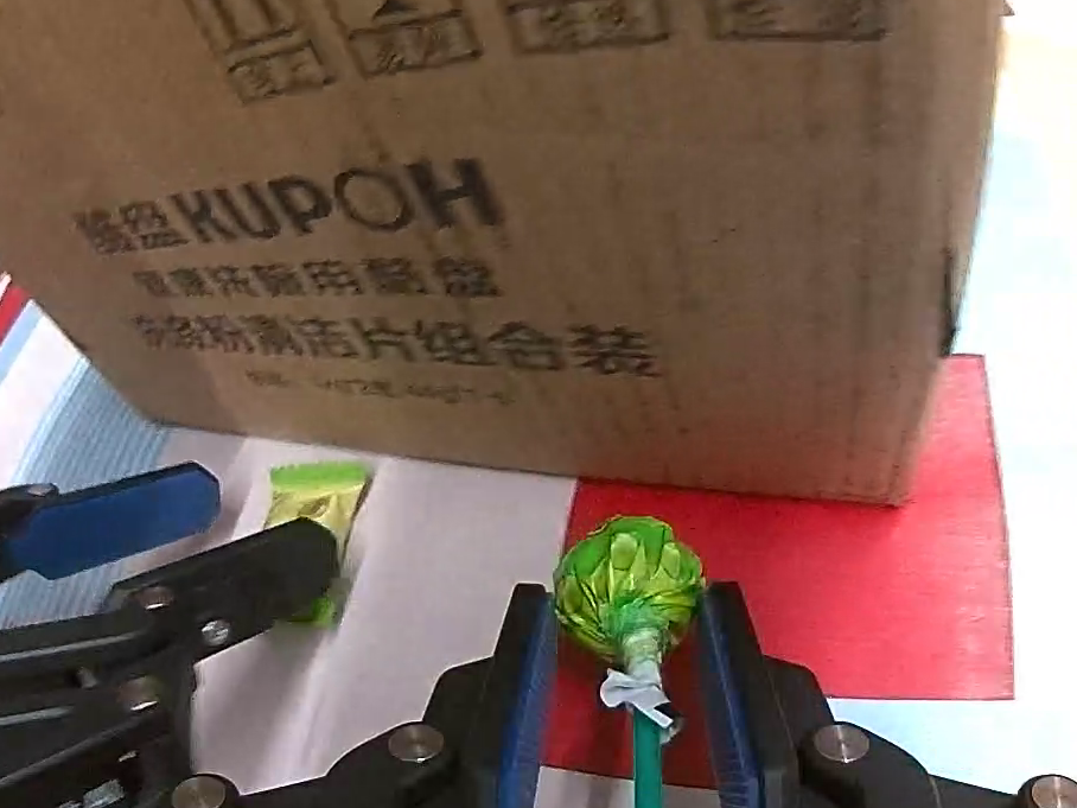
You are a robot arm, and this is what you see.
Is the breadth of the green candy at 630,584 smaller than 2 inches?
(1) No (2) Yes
2

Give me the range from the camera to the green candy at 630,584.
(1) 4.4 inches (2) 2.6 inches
1

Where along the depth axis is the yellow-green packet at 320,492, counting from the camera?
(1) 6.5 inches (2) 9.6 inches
1

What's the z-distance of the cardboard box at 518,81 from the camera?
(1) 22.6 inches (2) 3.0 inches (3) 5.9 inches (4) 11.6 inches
2

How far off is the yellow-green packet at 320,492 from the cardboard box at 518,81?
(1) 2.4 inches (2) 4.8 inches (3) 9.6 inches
2

